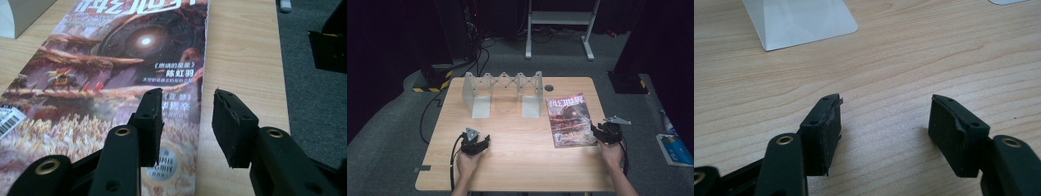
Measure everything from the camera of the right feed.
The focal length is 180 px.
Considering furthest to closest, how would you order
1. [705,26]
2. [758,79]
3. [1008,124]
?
[705,26], [758,79], [1008,124]

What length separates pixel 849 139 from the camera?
10.5 cm

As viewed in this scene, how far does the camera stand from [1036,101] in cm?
12.0

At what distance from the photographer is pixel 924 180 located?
0.300 feet

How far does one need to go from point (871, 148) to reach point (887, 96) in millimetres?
38

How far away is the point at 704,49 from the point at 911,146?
0.186 metres

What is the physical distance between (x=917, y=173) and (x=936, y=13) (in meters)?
0.167

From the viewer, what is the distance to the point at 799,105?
119 mm

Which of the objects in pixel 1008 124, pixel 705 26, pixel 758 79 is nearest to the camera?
pixel 1008 124

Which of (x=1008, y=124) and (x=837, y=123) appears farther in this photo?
(x=1008, y=124)

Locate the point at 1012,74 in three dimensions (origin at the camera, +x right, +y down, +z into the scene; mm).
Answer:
(110, -18, 135)

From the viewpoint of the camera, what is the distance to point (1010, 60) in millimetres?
144

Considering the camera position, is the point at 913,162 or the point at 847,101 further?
the point at 847,101

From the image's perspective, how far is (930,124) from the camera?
0.339ft

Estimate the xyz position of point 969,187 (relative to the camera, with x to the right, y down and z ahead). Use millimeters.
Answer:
(52, 45, 90)

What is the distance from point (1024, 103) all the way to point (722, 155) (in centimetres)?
19.1

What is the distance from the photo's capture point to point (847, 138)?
0.105 metres

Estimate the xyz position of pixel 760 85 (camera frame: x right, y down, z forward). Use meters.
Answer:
(-0.078, -0.009, 0.129)

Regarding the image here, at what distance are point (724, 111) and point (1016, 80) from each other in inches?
8.13

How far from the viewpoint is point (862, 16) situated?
18.3 centimetres

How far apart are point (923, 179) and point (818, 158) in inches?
2.22

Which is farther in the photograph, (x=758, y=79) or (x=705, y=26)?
(x=705, y=26)

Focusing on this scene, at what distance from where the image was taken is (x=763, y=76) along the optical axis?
134 millimetres
